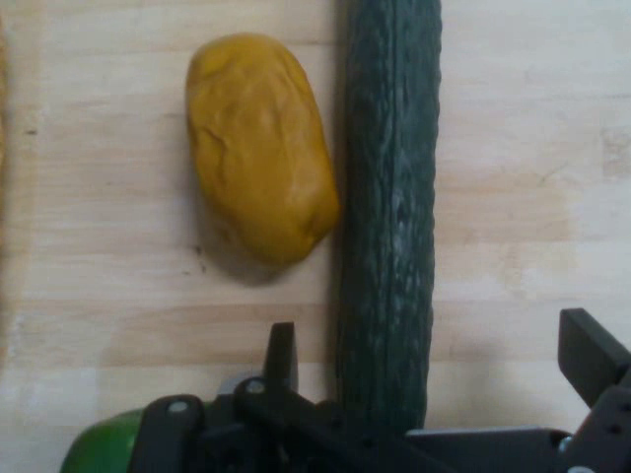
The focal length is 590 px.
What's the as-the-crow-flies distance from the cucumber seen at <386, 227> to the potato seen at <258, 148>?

5.4 cm

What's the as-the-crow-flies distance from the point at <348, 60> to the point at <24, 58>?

15.2 cm

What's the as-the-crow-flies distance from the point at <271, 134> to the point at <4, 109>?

14.4 cm

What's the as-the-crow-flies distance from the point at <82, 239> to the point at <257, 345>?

9.0 cm

